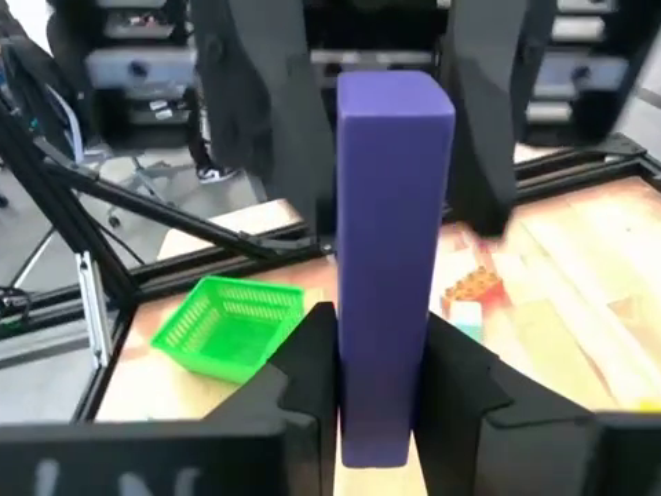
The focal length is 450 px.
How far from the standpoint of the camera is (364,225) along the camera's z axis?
2.66 inches

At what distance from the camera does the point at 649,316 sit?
411 millimetres

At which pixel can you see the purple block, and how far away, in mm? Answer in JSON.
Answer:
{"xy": [394, 262], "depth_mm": 70}

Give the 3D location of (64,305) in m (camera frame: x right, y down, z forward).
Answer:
(-0.401, 0.086, 0.664)

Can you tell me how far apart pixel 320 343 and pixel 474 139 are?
0.182 feet

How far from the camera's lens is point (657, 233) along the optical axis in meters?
0.48

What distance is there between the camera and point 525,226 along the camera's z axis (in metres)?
0.55

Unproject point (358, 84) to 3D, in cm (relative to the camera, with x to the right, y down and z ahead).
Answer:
(0.4, -2.5, 6.8)

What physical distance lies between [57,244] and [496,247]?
9.337ft

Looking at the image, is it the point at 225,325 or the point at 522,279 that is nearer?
the point at 522,279

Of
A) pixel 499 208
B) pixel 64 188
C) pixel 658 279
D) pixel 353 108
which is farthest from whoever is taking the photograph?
pixel 64 188

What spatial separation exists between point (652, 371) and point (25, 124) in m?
0.67

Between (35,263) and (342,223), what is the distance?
3039 mm

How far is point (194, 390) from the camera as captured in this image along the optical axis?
48.9 centimetres

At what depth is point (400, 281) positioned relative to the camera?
72 mm

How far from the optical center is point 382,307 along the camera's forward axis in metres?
0.07

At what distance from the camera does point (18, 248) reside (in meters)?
2.78
